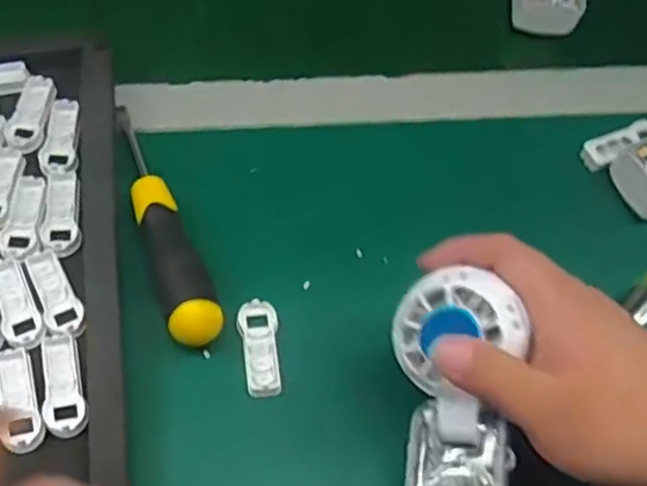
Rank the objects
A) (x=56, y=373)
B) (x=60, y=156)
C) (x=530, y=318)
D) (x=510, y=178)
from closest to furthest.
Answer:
(x=530, y=318), (x=56, y=373), (x=60, y=156), (x=510, y=178)

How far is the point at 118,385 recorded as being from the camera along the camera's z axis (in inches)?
13.86

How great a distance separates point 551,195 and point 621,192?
0.135 ft

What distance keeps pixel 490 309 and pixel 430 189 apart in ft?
0.596

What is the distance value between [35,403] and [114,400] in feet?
0.141

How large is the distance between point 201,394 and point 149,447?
4.2 cm

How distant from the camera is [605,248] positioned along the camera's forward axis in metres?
0.468

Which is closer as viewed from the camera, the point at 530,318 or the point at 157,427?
the point at 530,318

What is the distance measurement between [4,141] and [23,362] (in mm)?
155

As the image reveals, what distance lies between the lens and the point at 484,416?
0.325 m

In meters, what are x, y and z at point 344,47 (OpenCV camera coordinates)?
(0.014, -0.154, 0.602)

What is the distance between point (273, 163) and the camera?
0.465 m

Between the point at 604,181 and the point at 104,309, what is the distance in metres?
0.323

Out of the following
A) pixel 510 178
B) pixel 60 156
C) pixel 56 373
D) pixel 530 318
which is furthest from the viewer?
pixel 510 178

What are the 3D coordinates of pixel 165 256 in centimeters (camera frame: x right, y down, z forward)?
(-9.4, 1.0, 40.2)

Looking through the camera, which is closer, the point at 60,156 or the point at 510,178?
the point at 60,156

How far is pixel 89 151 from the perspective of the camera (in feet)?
1.409

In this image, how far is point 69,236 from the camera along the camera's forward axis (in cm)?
40.6

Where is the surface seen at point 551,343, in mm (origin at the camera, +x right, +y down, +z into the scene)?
(99, 47, 311)

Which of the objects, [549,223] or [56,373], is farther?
[549,223]

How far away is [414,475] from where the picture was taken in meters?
0.327

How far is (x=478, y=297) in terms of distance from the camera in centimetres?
31.9

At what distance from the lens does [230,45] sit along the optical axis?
1.970 feet
